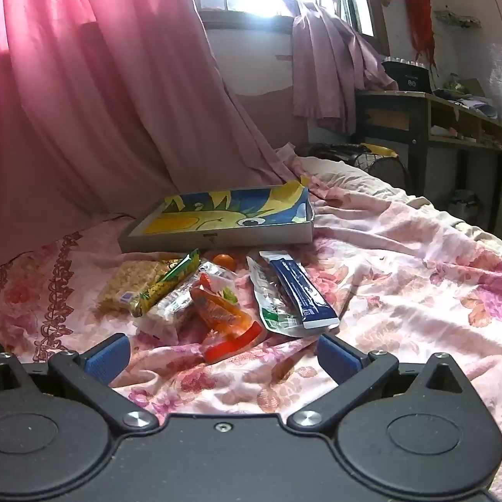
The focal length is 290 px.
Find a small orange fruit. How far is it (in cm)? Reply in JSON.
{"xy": [224, 261], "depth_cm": 44.8}
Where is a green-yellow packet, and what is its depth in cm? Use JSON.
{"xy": [170, 284], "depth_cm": 37.9}
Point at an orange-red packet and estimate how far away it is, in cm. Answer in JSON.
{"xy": [224, 321], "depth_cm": 33.1}
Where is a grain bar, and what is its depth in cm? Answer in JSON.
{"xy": [128, 284], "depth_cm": 42.2}
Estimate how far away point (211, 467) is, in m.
0.044
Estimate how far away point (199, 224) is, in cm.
61.2
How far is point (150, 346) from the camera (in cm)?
33.4
